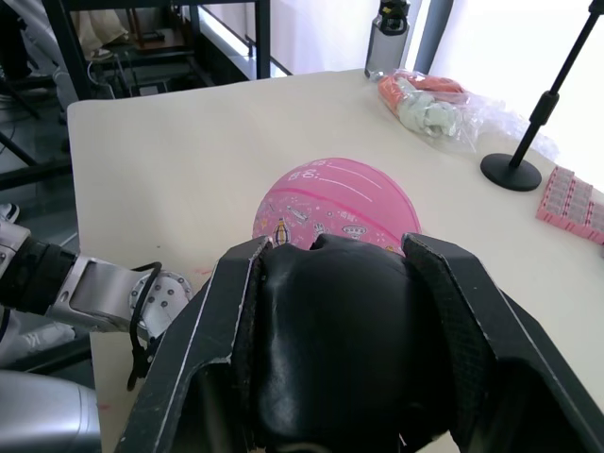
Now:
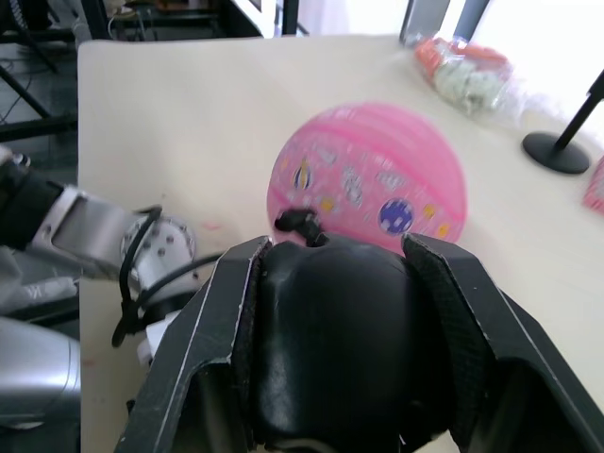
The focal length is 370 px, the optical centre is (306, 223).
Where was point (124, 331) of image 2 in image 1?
[135, 375]
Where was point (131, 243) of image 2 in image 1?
[138, 298]
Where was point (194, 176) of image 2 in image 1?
[185, 225]
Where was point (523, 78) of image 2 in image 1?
[476, 106]
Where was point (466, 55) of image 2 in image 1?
[425, 87]
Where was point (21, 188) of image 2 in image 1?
[41, 261]
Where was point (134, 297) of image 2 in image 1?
[143, 344]
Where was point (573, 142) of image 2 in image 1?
[524, 162]
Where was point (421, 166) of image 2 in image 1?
[378, 213]
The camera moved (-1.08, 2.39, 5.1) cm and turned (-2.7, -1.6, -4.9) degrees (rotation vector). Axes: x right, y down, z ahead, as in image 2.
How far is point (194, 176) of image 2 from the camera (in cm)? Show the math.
In image 1: (185, 225)
Lens distortion: small
With the camera's turn undone = (185, 225) rotated by (2.7, 1.6, 4.9) degrees = (197, 198)
Parallax in y = 198 − 176 = 22 px
Pixels from centre = 198 − 223 = -25 px
Depth = (focal length × move down − pixels from centre × move ahead) ÷ parallax = (370 × 2.39 − (-25) × 5.1) ÷ 22 = (884.3 − (-127.5)) ÷ 22 = 1011.8 ÷ 22 = 46.0 cm
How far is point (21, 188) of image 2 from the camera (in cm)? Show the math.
In image 1: (41, 261)
Lens distortion: too large to triangulate
Estimated depth ≈ 25.3 cm
